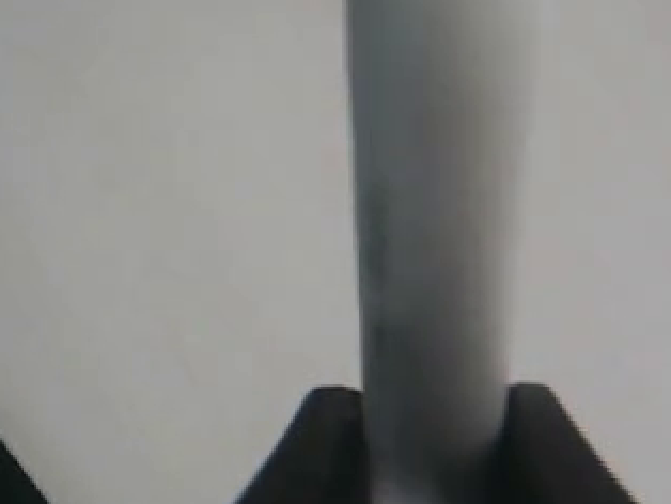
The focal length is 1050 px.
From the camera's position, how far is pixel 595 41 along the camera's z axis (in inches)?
9.96

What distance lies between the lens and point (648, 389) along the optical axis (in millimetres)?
269

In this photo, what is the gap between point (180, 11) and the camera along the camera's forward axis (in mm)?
275

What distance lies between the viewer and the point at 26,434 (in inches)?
12.35

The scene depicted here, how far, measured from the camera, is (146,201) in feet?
0.947

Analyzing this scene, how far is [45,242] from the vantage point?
0.979 ft

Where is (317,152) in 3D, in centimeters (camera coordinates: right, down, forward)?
(-0.5, -2.6, 27.5)

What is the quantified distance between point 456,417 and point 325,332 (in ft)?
0.605

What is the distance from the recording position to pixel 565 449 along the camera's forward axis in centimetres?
10.0

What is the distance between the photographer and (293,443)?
0.103 m

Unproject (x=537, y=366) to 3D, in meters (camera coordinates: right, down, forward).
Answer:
(0.053, 0.030, 0.275)

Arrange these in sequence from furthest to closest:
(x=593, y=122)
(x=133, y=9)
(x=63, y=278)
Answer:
(x=63, y=278) → (x=133, y=9) → (x=593, y=122)

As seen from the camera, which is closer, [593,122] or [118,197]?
[593,122]

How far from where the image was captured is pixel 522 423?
10.5cm

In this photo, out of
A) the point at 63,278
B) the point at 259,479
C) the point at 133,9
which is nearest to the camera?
the point at 259,479

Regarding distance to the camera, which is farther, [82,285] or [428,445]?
[82,285]

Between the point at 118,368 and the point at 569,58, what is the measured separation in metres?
0.150

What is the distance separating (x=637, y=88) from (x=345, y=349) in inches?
4.05

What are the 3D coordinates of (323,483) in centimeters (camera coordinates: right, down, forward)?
(-0.1, 2.0, 9.5)

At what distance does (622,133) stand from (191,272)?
0.121 m

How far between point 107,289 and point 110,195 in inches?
1.04

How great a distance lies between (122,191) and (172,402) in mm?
60

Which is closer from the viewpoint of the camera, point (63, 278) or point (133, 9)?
point (133, 9)
